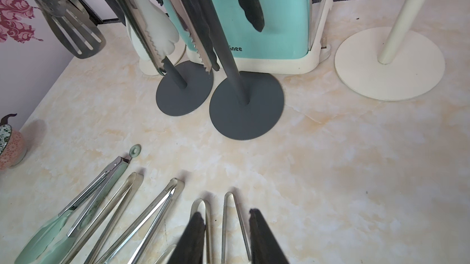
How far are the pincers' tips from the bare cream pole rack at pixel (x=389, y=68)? approximately 13.5in
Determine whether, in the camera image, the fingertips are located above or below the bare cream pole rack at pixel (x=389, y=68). below
